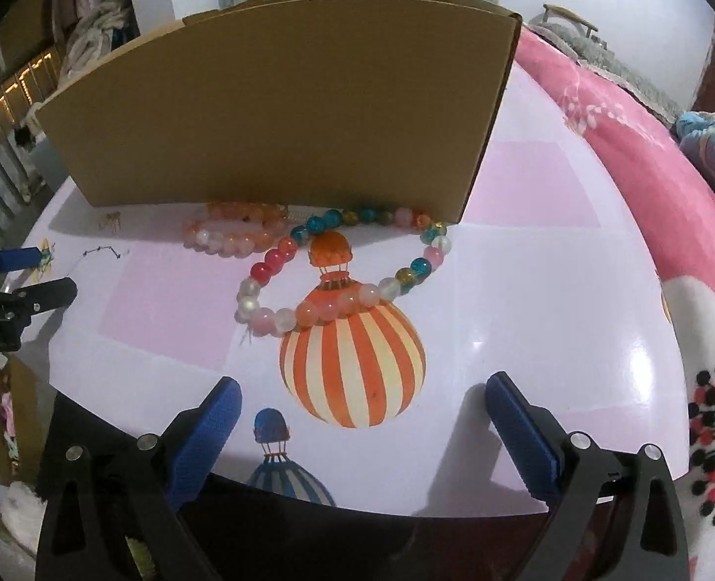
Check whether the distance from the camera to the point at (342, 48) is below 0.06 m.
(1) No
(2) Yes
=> (1) No
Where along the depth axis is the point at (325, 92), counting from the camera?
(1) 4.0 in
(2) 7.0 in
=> (1) 4.0 in
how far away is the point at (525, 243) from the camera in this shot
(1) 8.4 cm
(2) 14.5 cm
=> (2) 14.5 cm
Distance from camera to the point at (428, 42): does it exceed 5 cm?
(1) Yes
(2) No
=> (1) Yes
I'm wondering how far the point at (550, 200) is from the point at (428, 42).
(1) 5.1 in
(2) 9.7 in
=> (1) 5.1 in
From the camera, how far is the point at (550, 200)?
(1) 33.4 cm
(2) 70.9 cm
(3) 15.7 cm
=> (3) 15.7 cm
